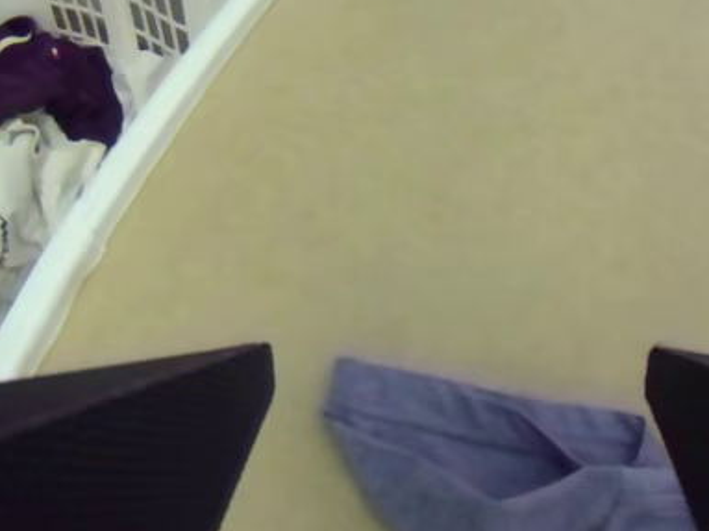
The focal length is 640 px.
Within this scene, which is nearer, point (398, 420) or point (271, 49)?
point (398, 420)

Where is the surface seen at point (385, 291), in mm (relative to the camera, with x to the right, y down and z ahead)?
(15, 12, 306)

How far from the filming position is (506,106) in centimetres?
34.2

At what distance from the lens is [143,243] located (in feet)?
1.02

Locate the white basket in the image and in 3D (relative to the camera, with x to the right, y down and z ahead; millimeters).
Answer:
(236, 24), at (-71, -135, 344)

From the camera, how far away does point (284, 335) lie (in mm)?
298

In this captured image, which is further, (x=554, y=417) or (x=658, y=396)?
(x=554, y=417)

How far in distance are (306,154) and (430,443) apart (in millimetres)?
158

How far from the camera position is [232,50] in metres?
0.35

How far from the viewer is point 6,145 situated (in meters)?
0.50

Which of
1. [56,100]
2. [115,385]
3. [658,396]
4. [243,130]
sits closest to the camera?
[115,385]

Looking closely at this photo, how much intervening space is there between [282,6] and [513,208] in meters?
0.18

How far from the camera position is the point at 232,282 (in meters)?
0.31

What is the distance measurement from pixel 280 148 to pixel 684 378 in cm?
26.9

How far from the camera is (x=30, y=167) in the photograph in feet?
1.64

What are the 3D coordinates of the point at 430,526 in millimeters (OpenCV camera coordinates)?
(29, 110, 252)

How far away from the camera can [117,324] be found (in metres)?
0.30

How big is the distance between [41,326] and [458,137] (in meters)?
0.24
